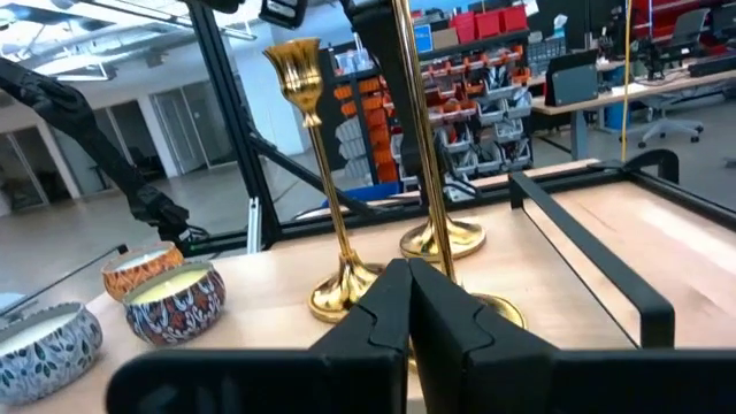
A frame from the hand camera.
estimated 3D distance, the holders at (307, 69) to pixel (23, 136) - 6224 mm
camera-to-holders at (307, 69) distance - 203 mm
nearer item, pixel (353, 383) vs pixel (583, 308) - pixel (353, 383)
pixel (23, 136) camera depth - 4630 mm
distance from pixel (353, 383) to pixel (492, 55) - 2402 mm
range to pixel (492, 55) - 2143 mm
